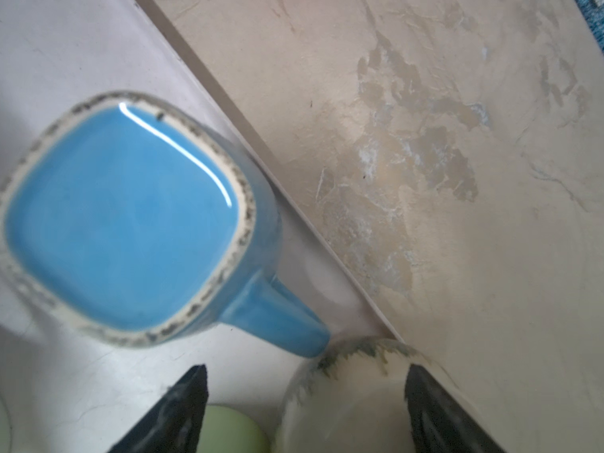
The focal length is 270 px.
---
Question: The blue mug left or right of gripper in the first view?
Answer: left

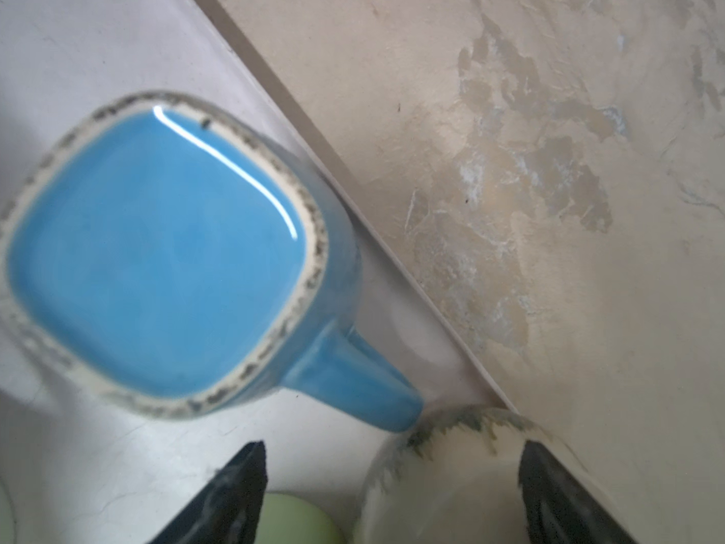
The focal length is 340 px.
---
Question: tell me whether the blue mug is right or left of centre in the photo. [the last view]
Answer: left

